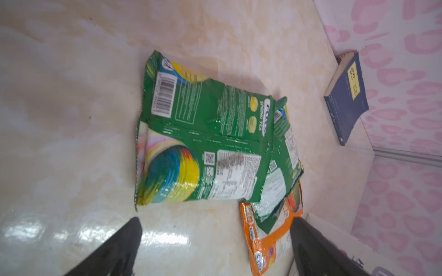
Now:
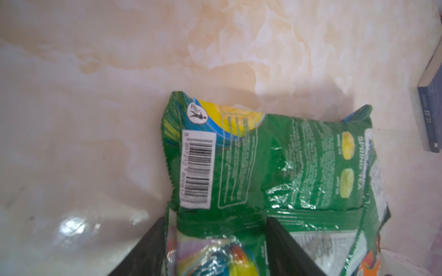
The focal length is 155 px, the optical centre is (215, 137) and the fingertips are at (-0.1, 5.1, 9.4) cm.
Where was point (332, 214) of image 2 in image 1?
[244, 141]
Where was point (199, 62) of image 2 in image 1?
[187, 52]
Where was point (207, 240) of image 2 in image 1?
[167, 136]
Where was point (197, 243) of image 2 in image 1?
[161, 137]
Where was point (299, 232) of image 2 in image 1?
[225, 150]
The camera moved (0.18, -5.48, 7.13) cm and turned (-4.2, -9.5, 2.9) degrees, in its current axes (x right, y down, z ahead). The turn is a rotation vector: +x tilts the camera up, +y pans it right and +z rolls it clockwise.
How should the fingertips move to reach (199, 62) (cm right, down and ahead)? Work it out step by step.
In image 1: (187, 52)
Lens distortion: small, but non-square pixels can throw off triangulation
Depth ≈ 8.7 cm
Right of the camera ≈ -0.9 cm
Down from the camera ≈ -4.0 cm
From the fingertips = (right, down, depth) - fingertips = (-0.9, -4.0, 8.7) - (-0.1, 5.1, 9.4) = (-0.8, -9.1, -0.7) cm
Between the fingers? no
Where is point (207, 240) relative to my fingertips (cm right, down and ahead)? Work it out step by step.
In image 1: (167, 136)
Lens distortion: small
Without the rotation = (167, 136) rotated by (4.2, 9.5, -2.9) degrees = (194, 127)
Disparity in y = 127 - 240 = -113 px
Pixels from centre = 127 - 137 = -10 px
Depth = (focal length × move down - pixels from centre × move ahead) / disparity = (155 × (-5.48) - (-10) × 7.13) / (-113) = (-849.4 - (-71.3)) / (-113) = -778.1 / (-113) = 6.9 cm
Right of the camera ≈ -0.4 cm
Down from the camera ≈ 4.3 cm
From the fingertips = (right, down, depth) - fingertips = (-0.4, 4.3, 6.9) - (-0.1, 5.1, 9.4) = (-0.3, -0.8, -2.5) cm
Between the fingers? no
